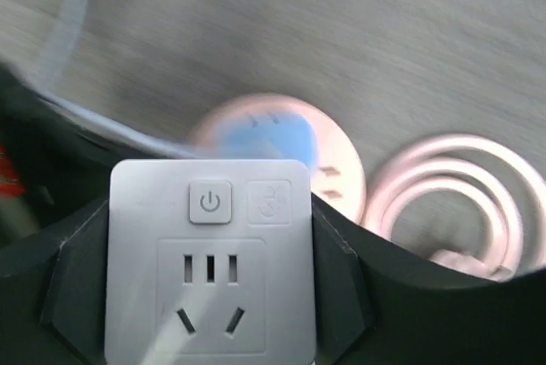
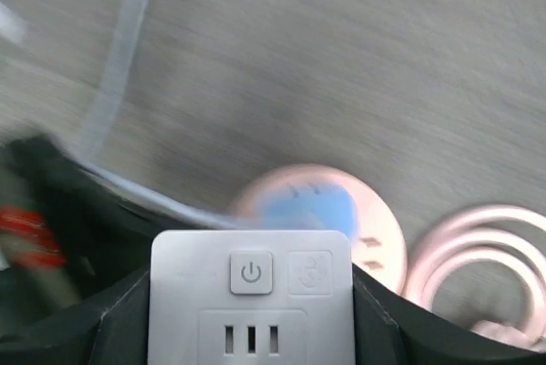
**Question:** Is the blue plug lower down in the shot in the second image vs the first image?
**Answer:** Yes

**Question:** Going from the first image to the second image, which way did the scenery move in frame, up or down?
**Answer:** Down

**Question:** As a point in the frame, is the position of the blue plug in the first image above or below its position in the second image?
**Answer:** Above

